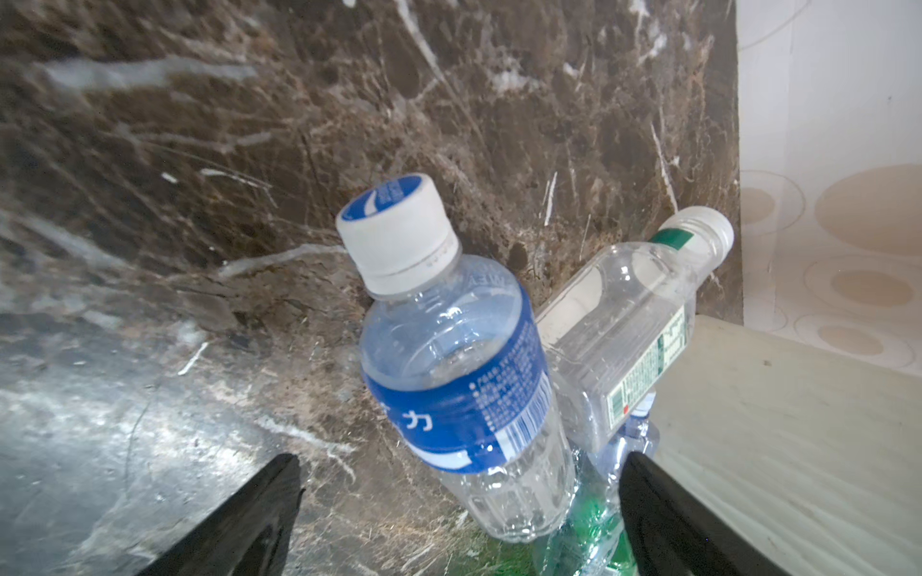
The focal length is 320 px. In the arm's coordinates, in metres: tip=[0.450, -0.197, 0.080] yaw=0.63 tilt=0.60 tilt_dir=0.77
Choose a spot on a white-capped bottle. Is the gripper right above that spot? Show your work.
White-capped bottle: pixel (453, 354)
Spot straight below the gripper: (435, 448)
Error right in the image: about 0.005 m
Error up in the image: about 0.032 m
Image right, in the arm's axes = (cos(yaw), sin(yaw)) = (cos(0.63), sin(0.63)) = (0.808, 0.589)
Image up, in the arm's axes = (-sin(yaw), cos(yaw)) = (-0.589, 0.808)
Move = error right * image right + error up * image up = 0.005 * (0.808, 0.589) + 0.032 * (-0.589, 0.808) = (-0.015, 0.029) m
New position = tip + move = (0.450, -0.197) + (-0.015, 0.029) = (0.435, -0.168) m
Length of the move = sqrt((-0.015)^2 + 0.029^2) = 0.033 m
Lined up (within 0.02 m)? 0.033 >= 0.02, so no
